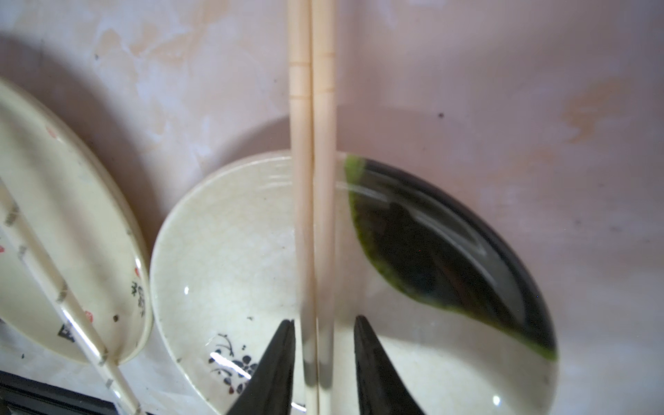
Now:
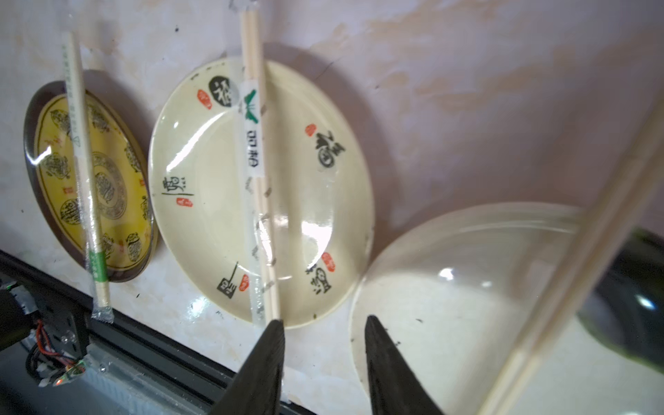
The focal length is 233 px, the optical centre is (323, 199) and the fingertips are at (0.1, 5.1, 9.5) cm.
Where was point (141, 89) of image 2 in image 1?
out of view
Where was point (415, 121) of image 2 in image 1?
[150, 89]
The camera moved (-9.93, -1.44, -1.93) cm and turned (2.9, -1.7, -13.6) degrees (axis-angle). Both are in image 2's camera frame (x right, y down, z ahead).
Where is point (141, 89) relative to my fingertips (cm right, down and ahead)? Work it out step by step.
In image 1: out of view, so can't triangulate
Depth by eye ≈ 16.6 cm
Right of the camera ≈ -13.0 cm
Down from the camera ≈ -7.3 cm
Offset = (right, down, depth) − fingertips = (-13.0, -7.3, 16.6) − (0.1, 5.1, 9.5) = (-13.1, -12.4, 7.1) cm
Between the fingers? no
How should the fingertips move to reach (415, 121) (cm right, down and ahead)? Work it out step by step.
In image 1: (150, 89)
Lens distortion: small
With the camera's turn undone = (150, 89) rotated by (-2.9, 1.7, 13.6) degrees = (192, 70)
Parallax in x = 192 − 415 = -223 px
Pixels from centre = 192 − 323 = -131 px
Depth = (focal length × move right − pixels from centre × move ahead) ÷ parallax = (233 × (-9.93) − (-131) × (-1.93)) ÷ (-223) = (-2313.69 − 252.83) ÷ (-223) = -2566.52 ÷ (-223) = 11.5 cm
Right of the camera ≈ 4.5 cm
Down from the camera ≈ -3.6 cm
Offset = (right, down, depth) − fingertips = (4.5, -3.6, 11.5) − (0.1, 5.1, 9.5) = (4.4, -8.7, 2.0) cm
Between the fingers? no
